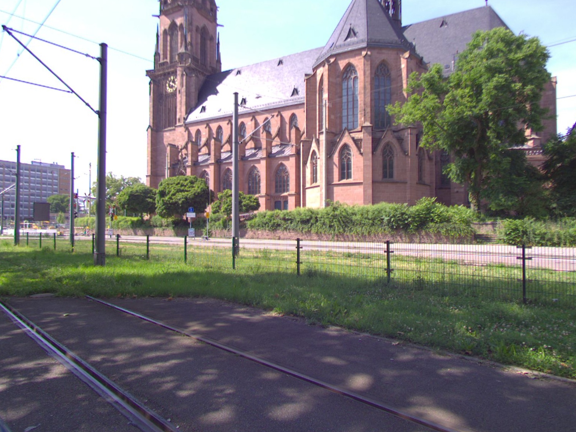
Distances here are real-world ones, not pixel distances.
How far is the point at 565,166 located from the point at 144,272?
3540 cm

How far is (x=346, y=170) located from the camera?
41.5 metres

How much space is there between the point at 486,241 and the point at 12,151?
3562 cm

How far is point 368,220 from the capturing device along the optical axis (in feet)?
108

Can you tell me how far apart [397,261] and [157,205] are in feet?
130

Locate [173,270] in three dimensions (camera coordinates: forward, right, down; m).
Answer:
(12.26, -3.73, 1.72)

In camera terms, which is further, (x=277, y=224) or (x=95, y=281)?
(x=277, y=224)

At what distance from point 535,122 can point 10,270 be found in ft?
111

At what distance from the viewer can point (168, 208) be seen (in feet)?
156

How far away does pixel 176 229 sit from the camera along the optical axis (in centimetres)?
5081

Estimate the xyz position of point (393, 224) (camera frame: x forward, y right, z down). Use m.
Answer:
(31.15, 8.55, 0.70)

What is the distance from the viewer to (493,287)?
8.49 metres

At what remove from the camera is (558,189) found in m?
33.0

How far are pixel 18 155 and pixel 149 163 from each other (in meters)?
49.8

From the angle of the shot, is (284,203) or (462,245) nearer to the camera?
(462,245)

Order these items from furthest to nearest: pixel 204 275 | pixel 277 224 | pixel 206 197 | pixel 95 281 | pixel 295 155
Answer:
1. pixel 295 155
2. pixel 206 197
3. pixel 277 224
4. pixel 204 275
5. pixel 95 281

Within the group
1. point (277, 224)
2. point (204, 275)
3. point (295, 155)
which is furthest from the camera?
point (295, 155)

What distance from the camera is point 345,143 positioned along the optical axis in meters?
41.5

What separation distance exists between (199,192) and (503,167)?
109 ft

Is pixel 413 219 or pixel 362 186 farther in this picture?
pixel 362 186

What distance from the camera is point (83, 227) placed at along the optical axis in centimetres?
6933

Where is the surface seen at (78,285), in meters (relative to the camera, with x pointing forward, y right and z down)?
(8.87, -4.97, 1.59)

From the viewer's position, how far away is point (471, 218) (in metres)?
28.9
